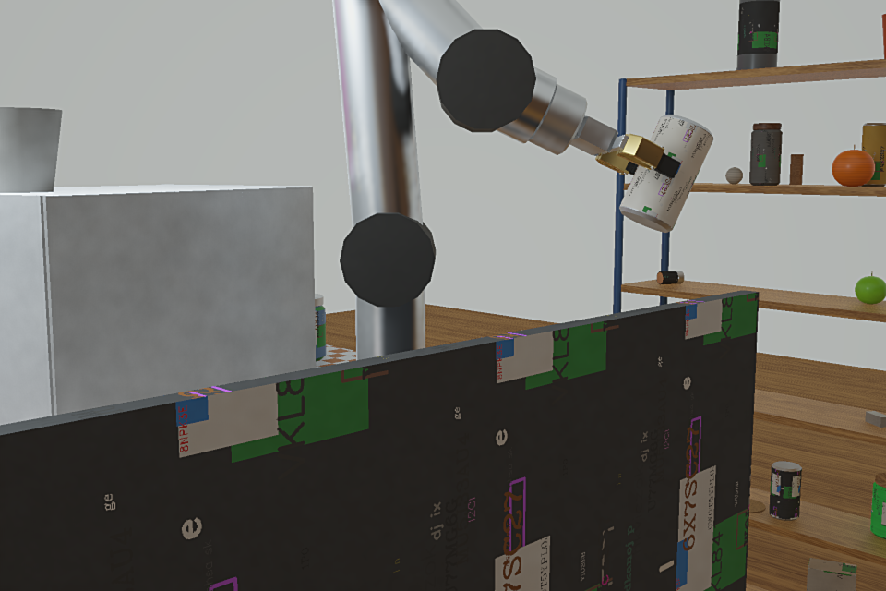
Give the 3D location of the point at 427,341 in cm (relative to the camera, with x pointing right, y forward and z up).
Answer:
(-9.3, 597.3, -28.0)

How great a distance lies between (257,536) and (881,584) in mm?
2342

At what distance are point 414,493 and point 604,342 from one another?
249mm

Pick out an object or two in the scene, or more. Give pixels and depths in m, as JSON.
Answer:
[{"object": "can", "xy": [659, 190], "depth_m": 1.091}]

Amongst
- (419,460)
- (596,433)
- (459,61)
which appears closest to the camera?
(419,460)

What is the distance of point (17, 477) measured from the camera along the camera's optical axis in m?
0.510

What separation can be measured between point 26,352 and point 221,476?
0.388 m

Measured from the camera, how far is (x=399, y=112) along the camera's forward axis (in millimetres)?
1083

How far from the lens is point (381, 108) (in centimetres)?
107.5

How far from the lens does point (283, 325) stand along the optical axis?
119.9 cm

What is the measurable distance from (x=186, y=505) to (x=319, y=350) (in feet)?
2.928

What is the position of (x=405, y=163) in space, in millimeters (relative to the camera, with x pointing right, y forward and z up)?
(-42, 1092, 148)

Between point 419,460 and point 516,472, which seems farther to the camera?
point 516,472

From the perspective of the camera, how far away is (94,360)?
92.7cm

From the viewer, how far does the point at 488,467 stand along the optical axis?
0.778 meters

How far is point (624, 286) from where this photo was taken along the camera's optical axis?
243.0 cm

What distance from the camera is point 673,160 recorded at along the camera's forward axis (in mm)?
1079
